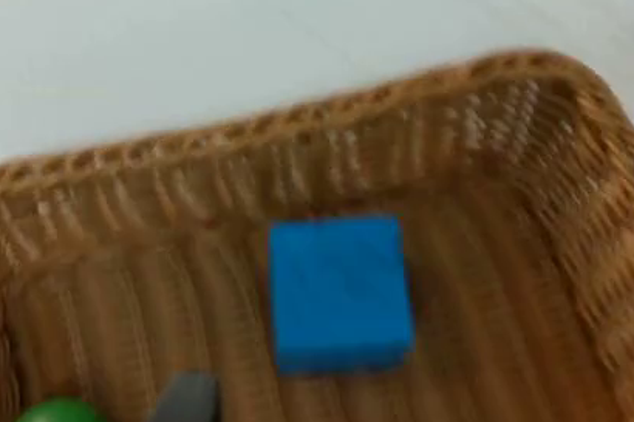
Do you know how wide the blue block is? 5.1 cm
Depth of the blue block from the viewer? 35.3 cm
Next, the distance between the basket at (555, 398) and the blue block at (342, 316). 11.4 cm
